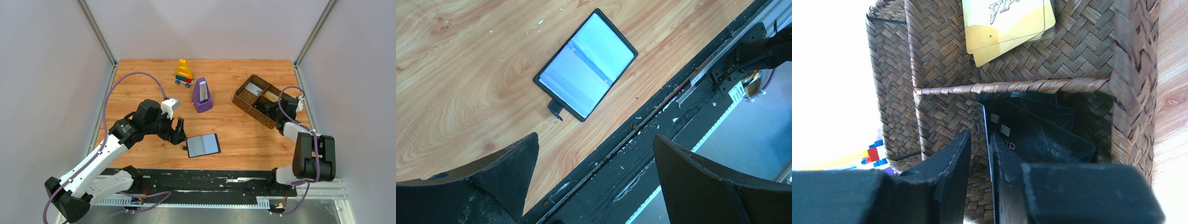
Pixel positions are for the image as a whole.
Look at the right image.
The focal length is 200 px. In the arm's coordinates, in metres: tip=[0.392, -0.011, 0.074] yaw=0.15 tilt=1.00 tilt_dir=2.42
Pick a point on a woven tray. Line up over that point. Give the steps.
Woven tray: at (1016, 85)
Going straight down, the gripper lands at: (1015, 125)
Gap right in the picture ~ 0.047 m
Gap up in the picture ~ 0.039 m
Picture right, in the arm's axes = (cos(yaw), sin(yaw)) = (cos(0.15), sin(0.15)) = (0.989, 0.149)
Picture up, in the arm's axes = (-sin(yaw), cos(yaw)) = (-0.149, 0.989)
Move = gap right * picture right + gap up * picture up = 0.047 * (0.989, 0.149) + 0.039 * (-0.149, 0.989) = (0.041, 0.046) m
Goal = tip + move = (0.392, -0.011) + (0.041, 0.046) = (0.433, 0.035) m
Distance to move = sqrt(0.041**2 + 0.046**2) = 0.062 m
Lined up to begin with (within 0.02 m)? 0.062 >= 0.02, so no
